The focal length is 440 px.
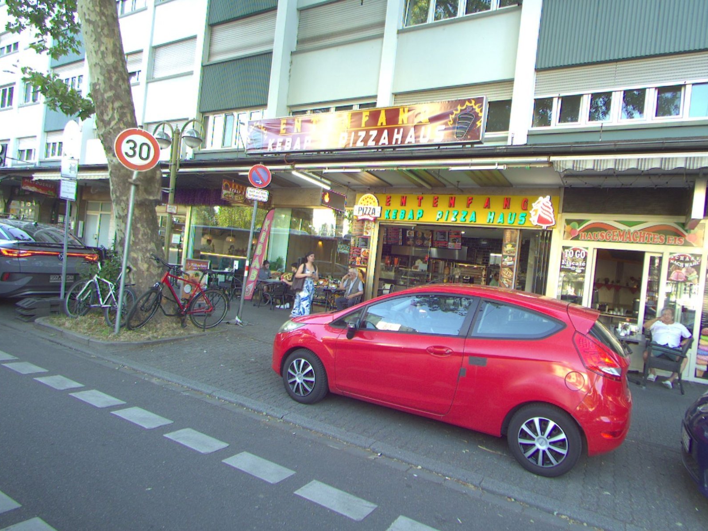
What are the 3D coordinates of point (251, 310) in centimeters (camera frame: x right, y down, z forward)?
(-255, 110, 1105)

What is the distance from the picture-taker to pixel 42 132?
2080 centimetres

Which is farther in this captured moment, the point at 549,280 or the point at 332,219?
the point at 332,219

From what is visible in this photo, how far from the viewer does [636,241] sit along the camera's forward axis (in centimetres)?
806

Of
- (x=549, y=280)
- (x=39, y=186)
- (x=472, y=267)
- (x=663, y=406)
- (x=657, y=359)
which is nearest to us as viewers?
(x=663, y=406)

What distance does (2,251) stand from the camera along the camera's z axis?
8.05 m

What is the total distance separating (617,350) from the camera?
11.7 feet

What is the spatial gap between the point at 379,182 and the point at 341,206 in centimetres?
111

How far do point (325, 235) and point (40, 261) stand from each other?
21.1 ft

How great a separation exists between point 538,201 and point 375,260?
13.6 ft

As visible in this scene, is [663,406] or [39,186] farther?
[39,186]

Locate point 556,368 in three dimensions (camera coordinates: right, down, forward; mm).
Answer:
(1682, 823, 3523)

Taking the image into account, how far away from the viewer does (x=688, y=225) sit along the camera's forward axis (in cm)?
749

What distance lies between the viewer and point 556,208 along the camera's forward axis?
28.9 ft

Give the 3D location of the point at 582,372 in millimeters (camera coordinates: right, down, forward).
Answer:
(1863, 839, 3437)

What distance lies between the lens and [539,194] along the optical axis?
29.8 ft

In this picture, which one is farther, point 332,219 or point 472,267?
point 472,267

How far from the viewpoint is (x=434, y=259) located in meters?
16.5

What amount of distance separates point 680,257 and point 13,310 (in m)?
12.3

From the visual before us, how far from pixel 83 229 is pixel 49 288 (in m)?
12.5

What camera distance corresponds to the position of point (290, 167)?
10020 millimetres

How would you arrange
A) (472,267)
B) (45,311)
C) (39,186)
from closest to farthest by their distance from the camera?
(45,311) < (472,267) < (39,186)

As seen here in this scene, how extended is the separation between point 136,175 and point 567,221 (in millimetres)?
7818
